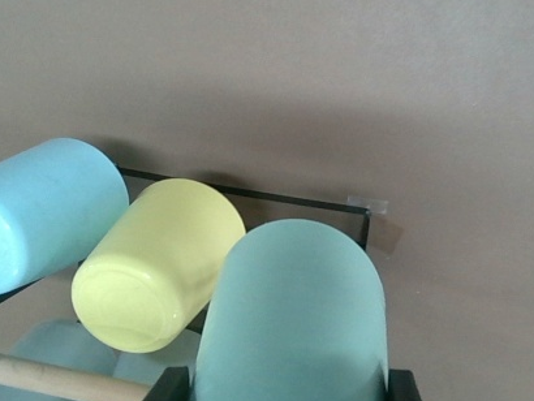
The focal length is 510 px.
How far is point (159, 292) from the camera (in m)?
0.24
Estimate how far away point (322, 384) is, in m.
0.12
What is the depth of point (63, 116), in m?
0.38
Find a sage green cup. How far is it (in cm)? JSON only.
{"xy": [288, 378], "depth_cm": 12.5}
